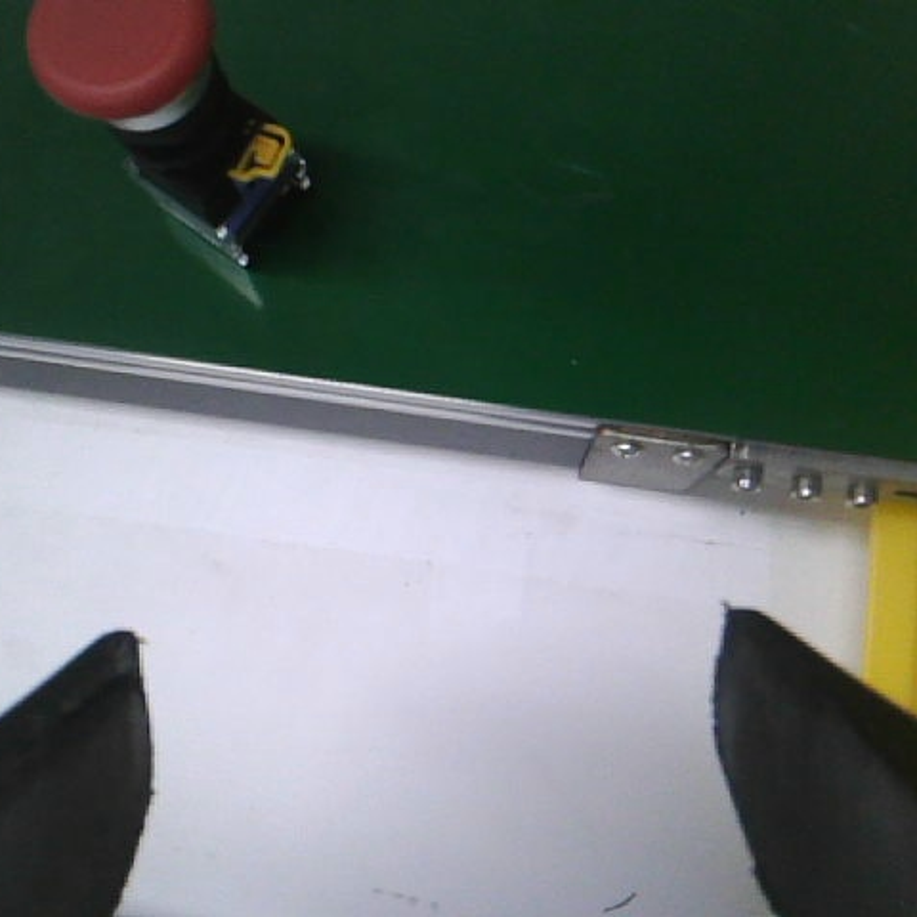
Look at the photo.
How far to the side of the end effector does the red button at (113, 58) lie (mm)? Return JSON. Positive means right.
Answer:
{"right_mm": -63}
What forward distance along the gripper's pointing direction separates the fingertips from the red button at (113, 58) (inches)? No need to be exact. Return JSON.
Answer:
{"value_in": 4}
